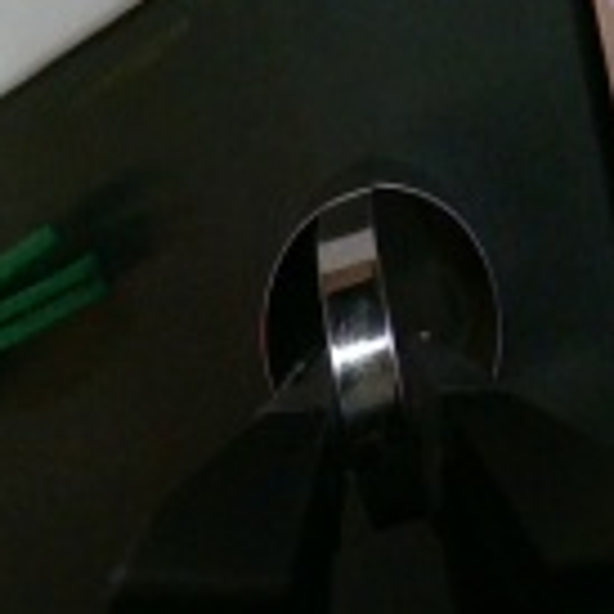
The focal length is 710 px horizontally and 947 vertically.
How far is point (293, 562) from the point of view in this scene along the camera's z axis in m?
0.076

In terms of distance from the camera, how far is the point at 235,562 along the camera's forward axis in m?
0.077

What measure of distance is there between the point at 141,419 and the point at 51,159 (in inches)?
2.19

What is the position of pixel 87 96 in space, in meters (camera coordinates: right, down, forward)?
(-0.055, -0.040, 0.179)

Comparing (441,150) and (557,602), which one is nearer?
(557,602)

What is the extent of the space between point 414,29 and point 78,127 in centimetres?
8.6

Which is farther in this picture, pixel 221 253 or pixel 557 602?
pixel 221 253

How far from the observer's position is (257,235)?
180mm

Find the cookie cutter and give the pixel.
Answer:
(351, 324)

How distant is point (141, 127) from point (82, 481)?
0.074 metres

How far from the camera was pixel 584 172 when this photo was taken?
0.556 ft

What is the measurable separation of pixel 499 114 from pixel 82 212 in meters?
0.107

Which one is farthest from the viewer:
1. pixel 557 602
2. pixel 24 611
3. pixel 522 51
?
pixel 24 611

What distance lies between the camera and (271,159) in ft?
0.579

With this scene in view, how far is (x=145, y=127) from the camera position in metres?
0.179

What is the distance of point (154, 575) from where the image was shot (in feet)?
0.249

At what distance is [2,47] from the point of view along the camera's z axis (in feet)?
0.576

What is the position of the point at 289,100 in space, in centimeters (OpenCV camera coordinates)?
(-0.4, -3.8, 17.4)
